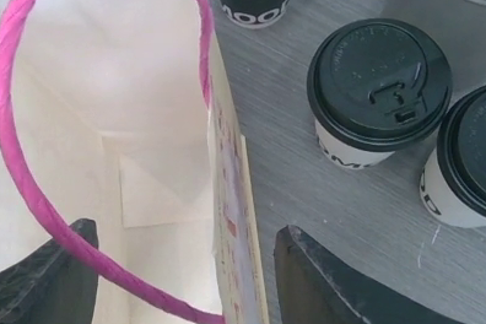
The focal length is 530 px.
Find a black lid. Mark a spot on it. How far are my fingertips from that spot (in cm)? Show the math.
Where the fingertips would meet: at (185, 237), depth ≈ 14.9 cm
Black lid: at (381, 74), depth ≈ 33.5 cm
Forward = object depth - fingertip depth = 33.5 - 14.9 = 18.6 cm
Right of the fingertips ≈ 12.0 cm
Down from the fingertips ≈ -8.0 cm
Total distance = sqrt(forward^2 + right^2 + down^2) = sqrt(18.6^2 + 12.0^2 + (-8.0)^2) = 23.5 cm
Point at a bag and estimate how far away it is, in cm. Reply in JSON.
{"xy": [135, 156], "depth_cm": 46.6}
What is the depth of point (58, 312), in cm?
10.4
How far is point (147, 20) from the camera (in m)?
0.268
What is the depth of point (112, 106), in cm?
37.1
